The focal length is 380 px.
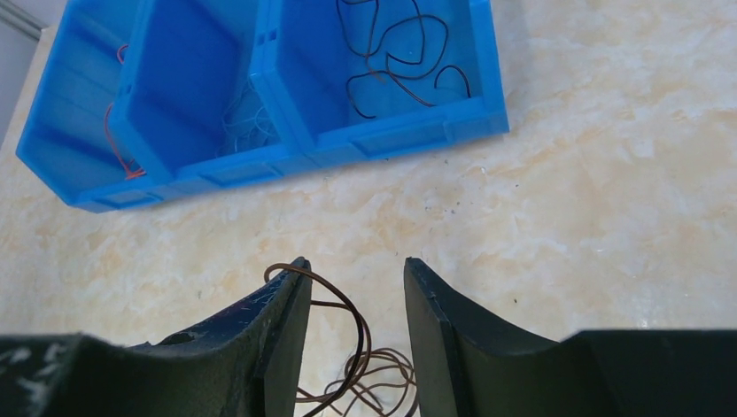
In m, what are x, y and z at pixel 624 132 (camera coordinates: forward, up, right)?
(0.262, 0.053, 0.177)

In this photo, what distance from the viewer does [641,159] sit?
252 millimetres

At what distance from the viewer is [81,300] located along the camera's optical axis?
17.43 inches

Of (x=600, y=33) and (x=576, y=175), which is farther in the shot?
(x=600, y=33)

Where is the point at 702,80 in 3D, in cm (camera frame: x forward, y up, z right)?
(25.3, 8.6, 22.3)

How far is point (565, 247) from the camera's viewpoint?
0.837ft

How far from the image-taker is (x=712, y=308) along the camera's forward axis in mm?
214

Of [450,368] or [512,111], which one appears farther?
[512,111]

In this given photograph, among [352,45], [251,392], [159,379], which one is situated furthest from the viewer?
[352,45]

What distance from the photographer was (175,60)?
37.4cm

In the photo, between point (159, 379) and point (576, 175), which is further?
point (576, 175)

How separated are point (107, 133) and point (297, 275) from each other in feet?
1.492

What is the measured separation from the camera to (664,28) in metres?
0.273

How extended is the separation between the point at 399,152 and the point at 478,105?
0.240 feet

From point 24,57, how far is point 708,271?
1068 mm

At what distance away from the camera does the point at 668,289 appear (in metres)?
0.225

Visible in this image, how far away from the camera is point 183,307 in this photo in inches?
14.78

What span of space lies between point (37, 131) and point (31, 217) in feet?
0.766

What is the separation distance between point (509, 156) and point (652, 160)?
3.54 inches

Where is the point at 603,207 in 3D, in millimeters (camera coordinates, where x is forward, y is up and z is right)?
(253, 1, 156)

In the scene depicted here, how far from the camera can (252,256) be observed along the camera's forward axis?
14.19 inches

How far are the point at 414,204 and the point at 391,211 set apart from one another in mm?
19

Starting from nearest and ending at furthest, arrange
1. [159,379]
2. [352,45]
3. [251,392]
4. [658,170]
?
[159,379], [251,392], [658,170], [352,45]
